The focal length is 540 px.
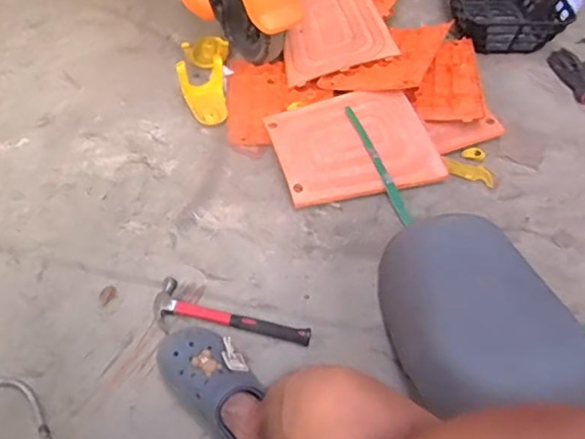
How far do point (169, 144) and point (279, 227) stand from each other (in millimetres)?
346

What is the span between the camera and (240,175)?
3.763 ft

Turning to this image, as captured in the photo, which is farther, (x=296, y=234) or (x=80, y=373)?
(x=296, y=234)

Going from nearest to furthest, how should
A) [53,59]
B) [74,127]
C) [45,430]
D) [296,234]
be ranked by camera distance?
[45,430] → [296,234] → [74,127] → [53,59]

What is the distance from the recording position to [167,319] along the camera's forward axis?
3.054ft

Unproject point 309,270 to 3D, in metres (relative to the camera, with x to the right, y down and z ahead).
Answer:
(0.028, 0.093, 1.015)

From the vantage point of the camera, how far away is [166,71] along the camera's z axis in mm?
1369

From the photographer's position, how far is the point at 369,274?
102.2 cm

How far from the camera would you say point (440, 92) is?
127.5 centimetres

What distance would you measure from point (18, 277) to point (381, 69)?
898mm

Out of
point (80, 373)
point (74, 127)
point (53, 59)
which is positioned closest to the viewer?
point (80, 373)

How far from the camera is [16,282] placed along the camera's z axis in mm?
969

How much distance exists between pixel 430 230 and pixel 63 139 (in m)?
0.819

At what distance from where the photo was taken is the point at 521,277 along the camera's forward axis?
881mm

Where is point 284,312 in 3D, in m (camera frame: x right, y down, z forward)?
(-0.017, 0.162, 0.960)

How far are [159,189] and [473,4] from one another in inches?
43.34

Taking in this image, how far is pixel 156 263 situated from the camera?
3.300ft

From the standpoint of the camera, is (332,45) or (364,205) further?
(332,45)

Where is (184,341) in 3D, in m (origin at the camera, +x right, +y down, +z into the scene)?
(-0.172, 0.189, 0.842)

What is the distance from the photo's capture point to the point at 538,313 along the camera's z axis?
2.775 ft

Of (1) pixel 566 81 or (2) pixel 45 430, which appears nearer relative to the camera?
(2) pixel 45 430

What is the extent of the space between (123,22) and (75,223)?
0.696m

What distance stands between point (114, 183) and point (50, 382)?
433 mm
